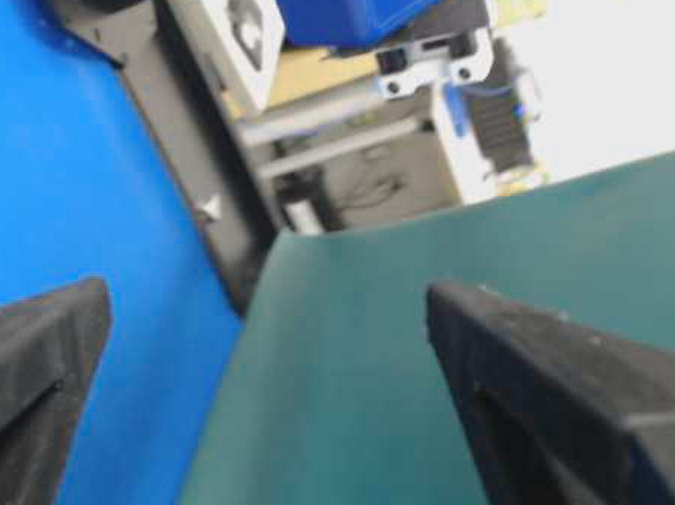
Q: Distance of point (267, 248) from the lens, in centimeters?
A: 95.0 cm.
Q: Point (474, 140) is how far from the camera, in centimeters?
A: 224.0 cm.
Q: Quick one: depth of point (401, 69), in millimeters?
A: 405 mm.
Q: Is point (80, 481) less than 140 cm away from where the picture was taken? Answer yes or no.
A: Yes.
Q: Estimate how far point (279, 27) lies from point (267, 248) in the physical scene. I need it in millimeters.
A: 438 mm.
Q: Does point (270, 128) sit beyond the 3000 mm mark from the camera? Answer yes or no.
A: No.
